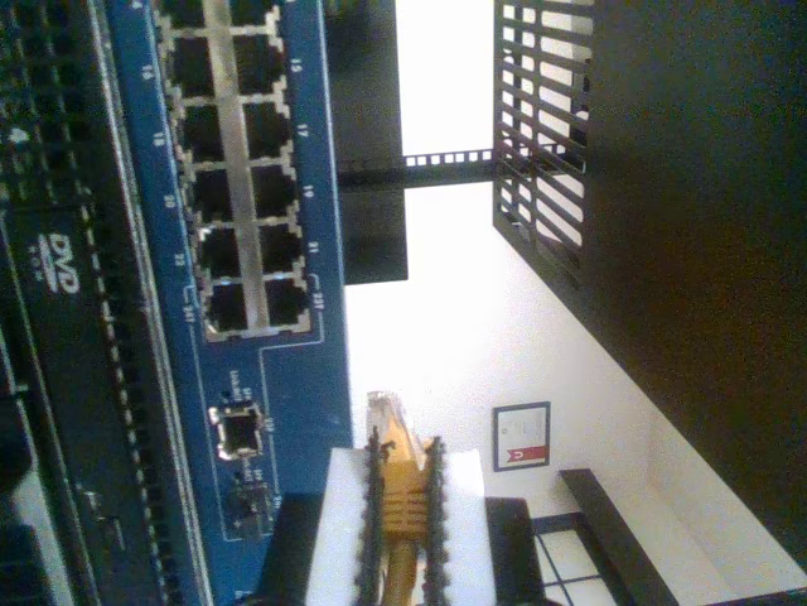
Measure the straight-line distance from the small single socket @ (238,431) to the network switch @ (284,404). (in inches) Looks like 0.5 inches.
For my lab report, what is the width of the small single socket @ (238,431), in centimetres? Maybe 1.2 centimetres.
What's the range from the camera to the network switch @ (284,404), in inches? Maybe 7.9 inches.
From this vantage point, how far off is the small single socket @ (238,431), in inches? The depth is 7.9 inches.
